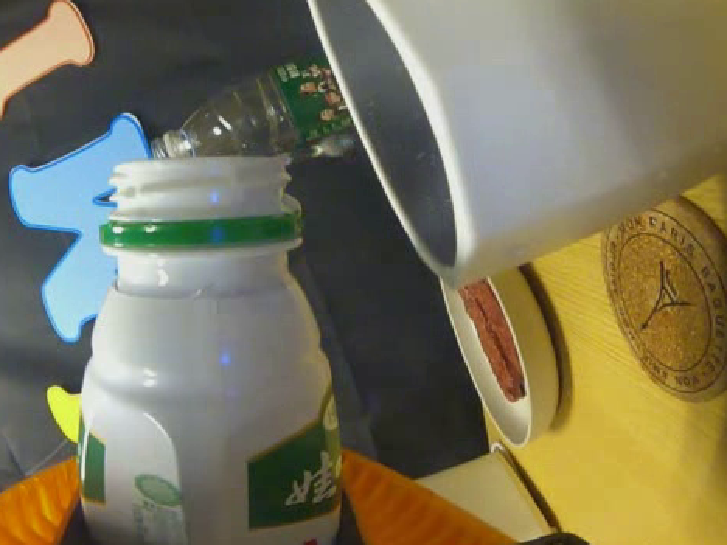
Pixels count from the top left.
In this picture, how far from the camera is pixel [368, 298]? 701 millimeters
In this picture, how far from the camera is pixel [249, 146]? 319 millimeters
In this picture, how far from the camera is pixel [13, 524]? 75 millimeters
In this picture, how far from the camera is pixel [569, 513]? 292 millimeters
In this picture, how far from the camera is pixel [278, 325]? 92 millimeters
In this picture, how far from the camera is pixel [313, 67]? 301 millimeters
